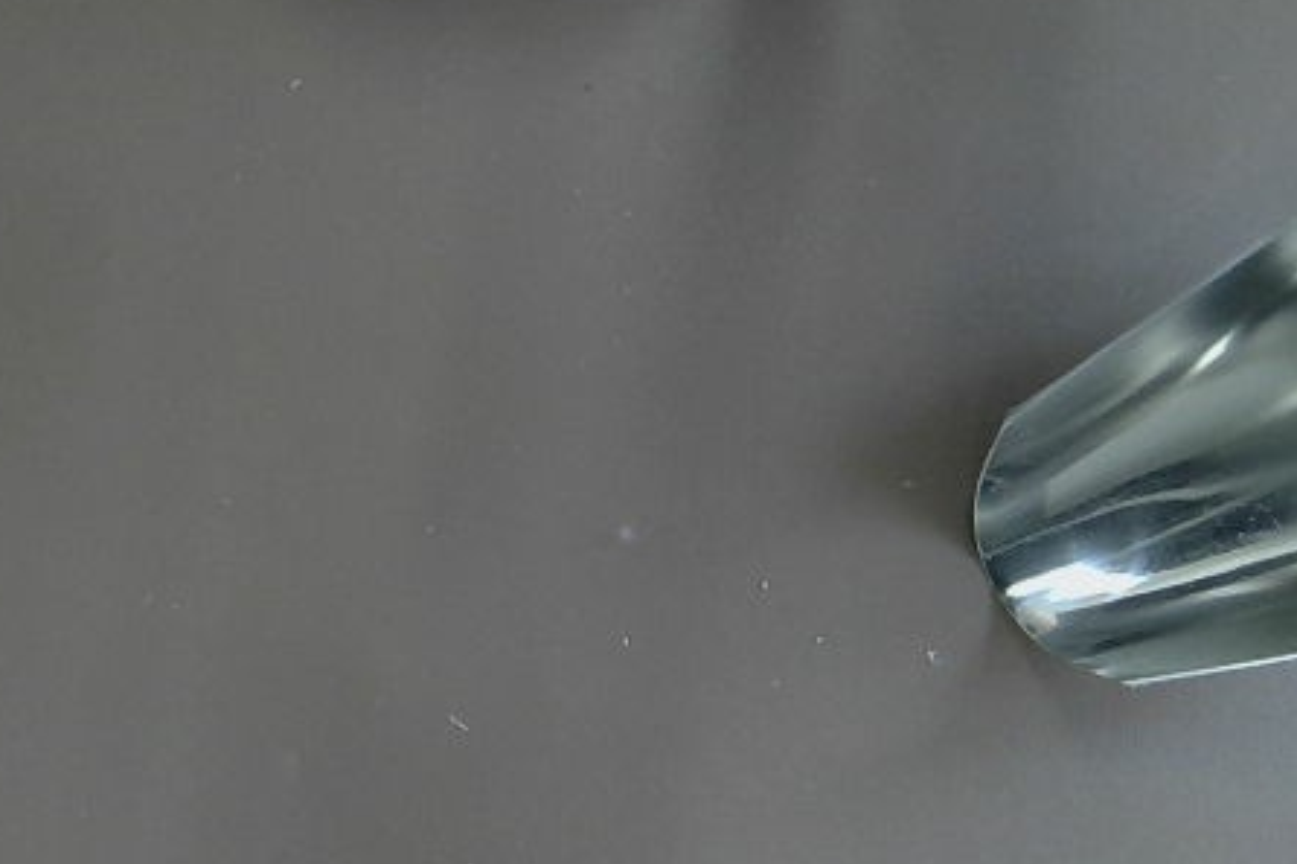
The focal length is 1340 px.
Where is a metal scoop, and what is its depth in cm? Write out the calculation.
Location: (1249, 487)
Edge pixels: (1218, 274), (1287, 657)
Size in pixels = sqrt((1287 - 1218)**2 + (657 - 274)**2) = 389 px
Physical size ~ 9.0 cm
Depth = focal length * physical size / size in pixels = 1340 * 9.0 / 389 = 31.0 cm
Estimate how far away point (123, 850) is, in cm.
34.4
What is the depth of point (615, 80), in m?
0.351
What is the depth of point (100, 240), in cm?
35.9
